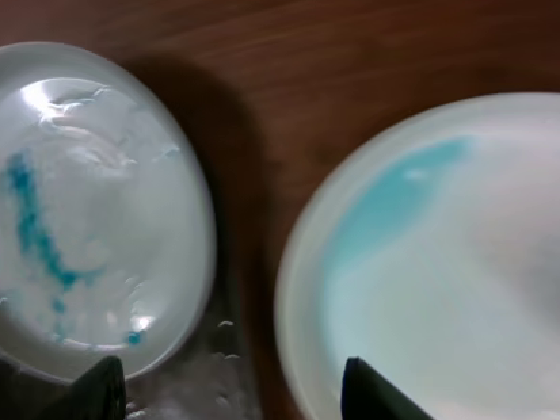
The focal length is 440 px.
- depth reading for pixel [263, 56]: 22.3 centimeters
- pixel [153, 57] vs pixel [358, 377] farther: pixel [153, 57]
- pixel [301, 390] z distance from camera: 22.1 centimeters
